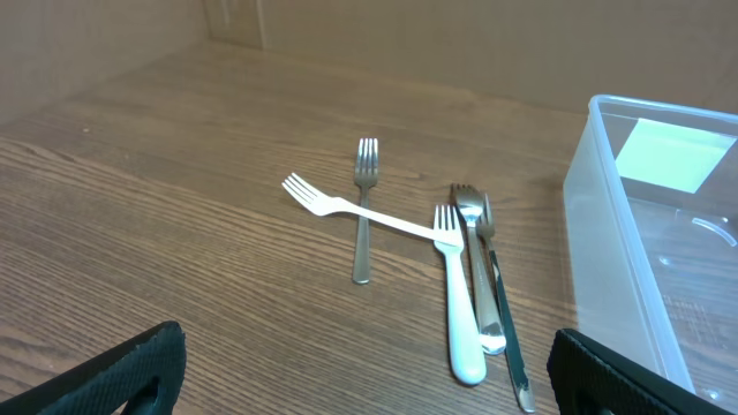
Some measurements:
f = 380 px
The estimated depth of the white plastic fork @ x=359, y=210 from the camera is 34.1 centimetres.
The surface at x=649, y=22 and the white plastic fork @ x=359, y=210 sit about 43.7 centimetres from each other.
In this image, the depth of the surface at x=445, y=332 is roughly 26.4 centimetres.
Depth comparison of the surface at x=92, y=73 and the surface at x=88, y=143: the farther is the surface at x=92, y=73.
